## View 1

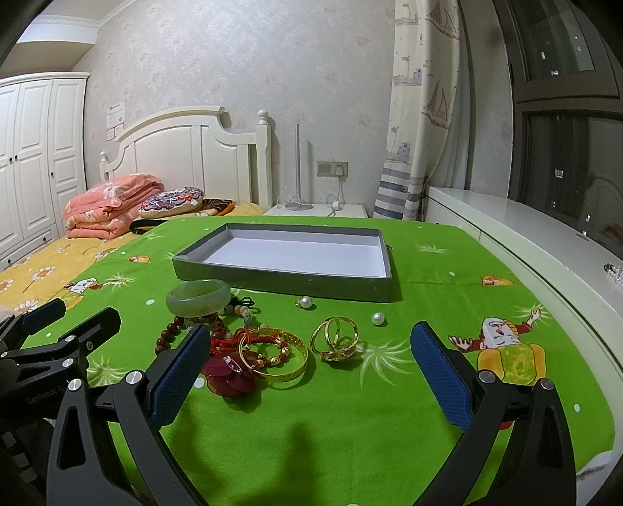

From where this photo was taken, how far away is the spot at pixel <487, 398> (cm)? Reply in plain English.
Roughly 5.0 cm.
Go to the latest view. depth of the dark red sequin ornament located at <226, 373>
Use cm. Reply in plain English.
Somewhere near 15.5 cm.
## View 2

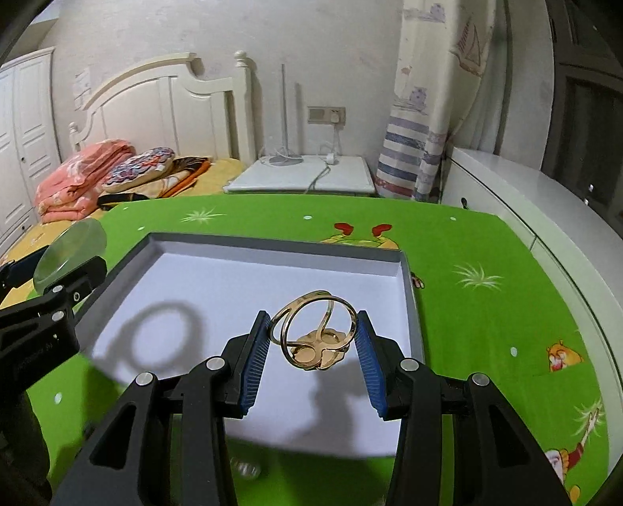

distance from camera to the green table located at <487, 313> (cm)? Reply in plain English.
Maybe 18.4 cm.
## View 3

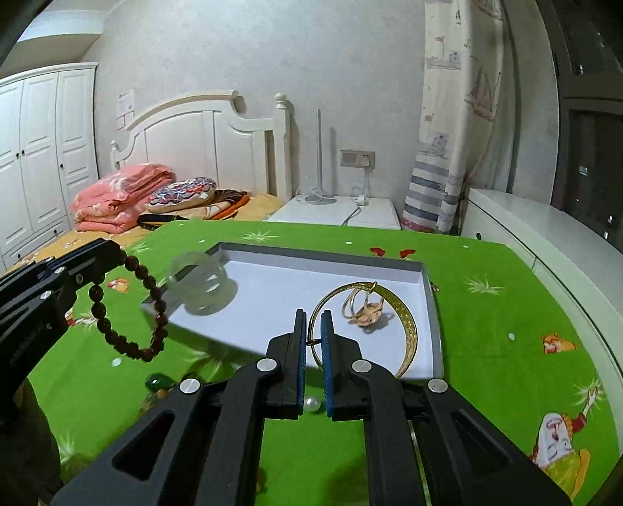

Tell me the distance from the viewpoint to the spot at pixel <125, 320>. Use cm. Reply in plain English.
Maybe 23.2 cm.
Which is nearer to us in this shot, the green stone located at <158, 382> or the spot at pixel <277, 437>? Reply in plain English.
It looks like the spot at pixel <277, 437> is nearer.
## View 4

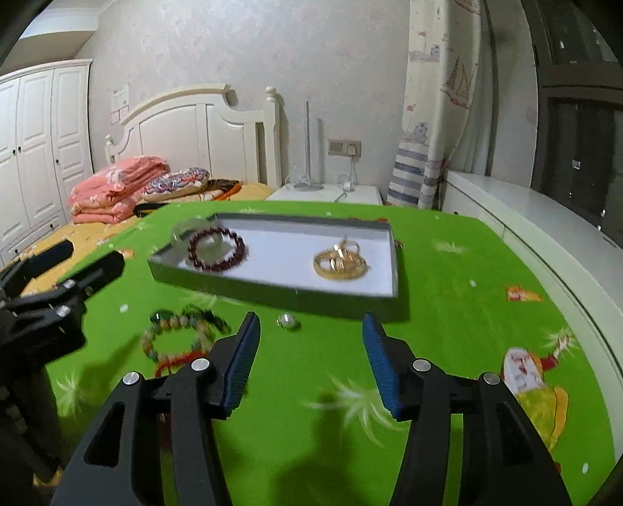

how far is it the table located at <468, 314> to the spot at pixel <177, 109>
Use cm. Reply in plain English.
Best guess: 169.9 cm.
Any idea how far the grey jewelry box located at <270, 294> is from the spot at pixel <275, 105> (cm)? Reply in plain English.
I'd say 120.7 cm.
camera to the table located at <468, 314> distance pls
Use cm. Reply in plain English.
I'd estimate 20.9 cm.
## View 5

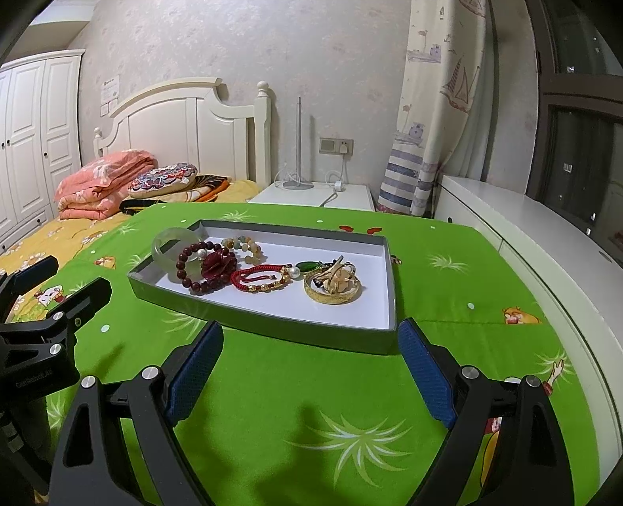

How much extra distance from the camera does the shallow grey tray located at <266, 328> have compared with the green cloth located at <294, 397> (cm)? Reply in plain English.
4.2 cm, approximately.
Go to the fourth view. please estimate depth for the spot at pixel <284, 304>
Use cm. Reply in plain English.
Approximately 22.6 cm.
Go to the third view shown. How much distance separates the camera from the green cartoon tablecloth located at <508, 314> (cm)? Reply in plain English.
22.2 cm, roughly.
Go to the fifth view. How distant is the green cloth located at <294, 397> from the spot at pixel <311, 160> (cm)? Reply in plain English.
It's about 123.0 cm.
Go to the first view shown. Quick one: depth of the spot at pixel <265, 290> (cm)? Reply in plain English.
Around 29.0 cm.
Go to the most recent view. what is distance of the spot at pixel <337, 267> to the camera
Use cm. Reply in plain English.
27.4 cm or so.
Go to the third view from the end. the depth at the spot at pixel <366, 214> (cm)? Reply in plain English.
I'd say 98.5 cm.
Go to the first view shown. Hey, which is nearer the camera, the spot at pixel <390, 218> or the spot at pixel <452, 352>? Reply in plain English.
The spot at pixel <452, 352>, it seems.
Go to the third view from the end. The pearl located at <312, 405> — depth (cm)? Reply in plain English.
Around 15.1 cm.
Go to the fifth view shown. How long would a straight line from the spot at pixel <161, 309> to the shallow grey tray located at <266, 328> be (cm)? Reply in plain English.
I'd say 13.1 cm.
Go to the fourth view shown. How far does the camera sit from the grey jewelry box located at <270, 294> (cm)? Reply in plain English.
That's 22.4 cm.
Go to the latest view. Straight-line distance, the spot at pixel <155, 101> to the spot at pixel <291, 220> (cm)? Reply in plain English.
Around 144.6 cm, point to point.
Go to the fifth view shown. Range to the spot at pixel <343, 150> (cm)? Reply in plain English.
118.3 cm.
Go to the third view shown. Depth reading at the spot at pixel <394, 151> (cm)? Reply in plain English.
About 110.1 cm.
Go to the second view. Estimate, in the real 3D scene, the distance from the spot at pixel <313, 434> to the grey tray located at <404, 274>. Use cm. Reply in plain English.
Best guess: 14.5 cm.
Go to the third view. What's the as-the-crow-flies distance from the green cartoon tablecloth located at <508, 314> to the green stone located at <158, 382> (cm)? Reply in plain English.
38.3 cm or so.
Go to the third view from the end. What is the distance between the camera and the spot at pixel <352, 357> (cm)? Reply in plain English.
That's 8.6 cm.
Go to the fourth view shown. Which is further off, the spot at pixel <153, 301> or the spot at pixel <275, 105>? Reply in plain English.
The spot at pixel <275, 105> is farther.
